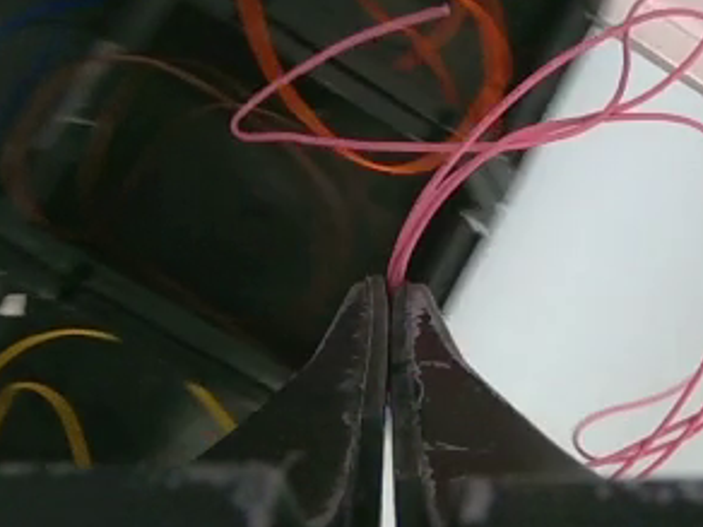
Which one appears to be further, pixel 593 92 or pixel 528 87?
pixel 593 92

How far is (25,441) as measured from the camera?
1.340 ft

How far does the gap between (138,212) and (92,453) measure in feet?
0.344

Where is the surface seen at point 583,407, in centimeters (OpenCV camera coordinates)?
(11.5, 7.1, 46.8)

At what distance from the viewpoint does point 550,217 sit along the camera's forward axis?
0.468m

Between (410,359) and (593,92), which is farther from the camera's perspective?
(593,92)

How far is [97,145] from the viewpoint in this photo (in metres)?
0.352

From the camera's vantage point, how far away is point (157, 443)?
421 mm

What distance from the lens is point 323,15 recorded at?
44.1 centimetres

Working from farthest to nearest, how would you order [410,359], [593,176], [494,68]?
[593,176]
[494,68]
[410,359]

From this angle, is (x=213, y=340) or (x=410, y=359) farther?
(x=213, y=340)

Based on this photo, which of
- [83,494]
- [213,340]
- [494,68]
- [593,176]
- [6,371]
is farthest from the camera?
[593,176]

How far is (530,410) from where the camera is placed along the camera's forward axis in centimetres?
46.3

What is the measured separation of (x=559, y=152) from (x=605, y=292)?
0.074 m

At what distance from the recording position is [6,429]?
1.333 feet

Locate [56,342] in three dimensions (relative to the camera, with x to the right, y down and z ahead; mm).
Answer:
(-125, 33, 412)

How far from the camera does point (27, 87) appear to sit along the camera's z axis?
416 mm

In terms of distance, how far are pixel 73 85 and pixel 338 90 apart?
9.8 centimetres

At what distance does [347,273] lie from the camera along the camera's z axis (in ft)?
1.451

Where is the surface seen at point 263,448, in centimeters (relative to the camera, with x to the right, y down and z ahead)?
(-0.8, 1.6, 8.5)

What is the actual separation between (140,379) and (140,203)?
0.077 metres

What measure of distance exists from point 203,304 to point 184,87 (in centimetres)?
9.7

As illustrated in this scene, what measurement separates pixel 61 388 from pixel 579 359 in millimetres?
243
